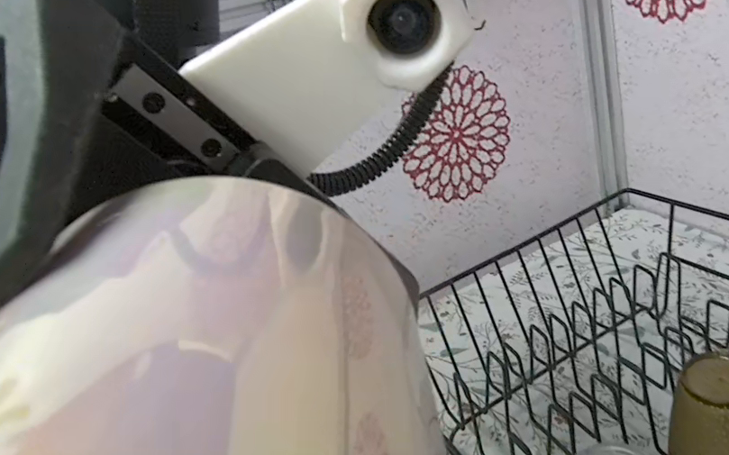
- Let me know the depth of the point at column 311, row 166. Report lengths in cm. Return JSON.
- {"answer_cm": 20.9}
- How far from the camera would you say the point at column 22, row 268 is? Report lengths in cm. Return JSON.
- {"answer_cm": 10.1}
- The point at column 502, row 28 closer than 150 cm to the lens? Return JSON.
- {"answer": true}
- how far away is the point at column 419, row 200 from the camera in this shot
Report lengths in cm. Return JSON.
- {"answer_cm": 79.8}
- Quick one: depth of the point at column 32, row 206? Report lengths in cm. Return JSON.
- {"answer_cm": 10.5}
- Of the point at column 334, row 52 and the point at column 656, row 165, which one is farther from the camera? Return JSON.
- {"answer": "point at column 656, row 165"}
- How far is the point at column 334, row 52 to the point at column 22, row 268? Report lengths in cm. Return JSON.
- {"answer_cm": 10.8}
